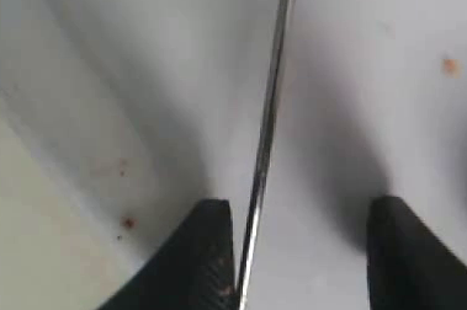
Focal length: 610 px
end effector tip to the thin metal skewer distance (centimetres) = 3.3
